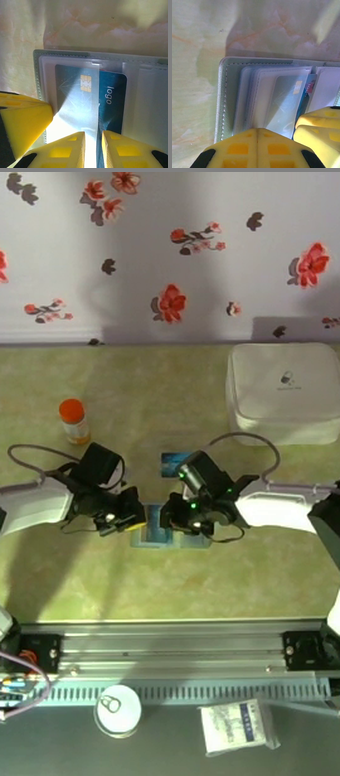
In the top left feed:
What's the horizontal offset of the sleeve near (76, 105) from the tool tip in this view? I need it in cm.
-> left: 1.3 centimeters
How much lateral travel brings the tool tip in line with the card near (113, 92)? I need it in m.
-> right: 0.012 meters
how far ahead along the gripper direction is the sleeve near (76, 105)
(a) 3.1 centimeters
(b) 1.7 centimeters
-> (b)
